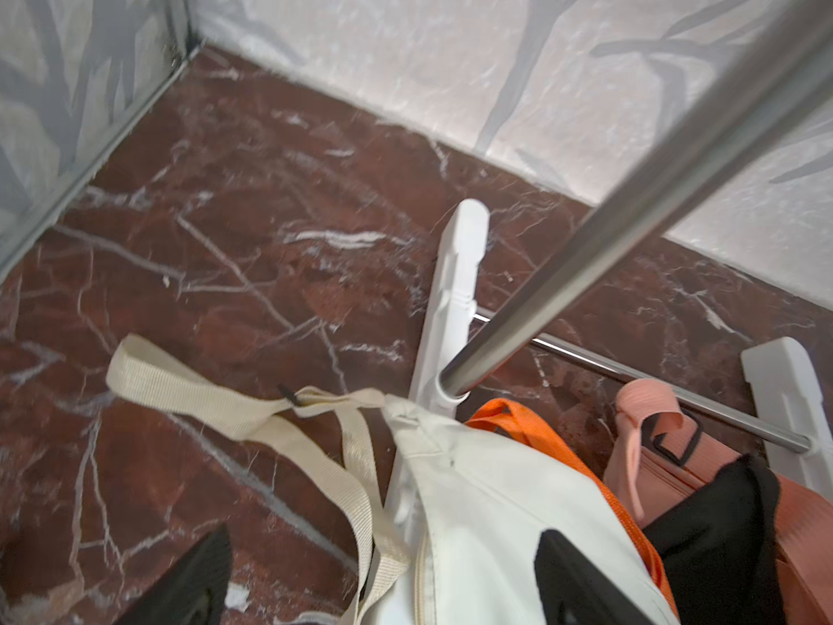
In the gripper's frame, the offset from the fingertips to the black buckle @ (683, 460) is 26.1 cm right, 15.0 cm down and 18.4 cm forward.
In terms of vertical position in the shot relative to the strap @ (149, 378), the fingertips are further down.
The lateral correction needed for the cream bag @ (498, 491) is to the right.
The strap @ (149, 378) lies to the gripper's left.
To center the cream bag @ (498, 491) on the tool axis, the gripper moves 6.8 cm right and 8.8 cm down.
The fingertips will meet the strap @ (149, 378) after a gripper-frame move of 14.8 cm left, 4.3 cm down and 14.2 cm forward.
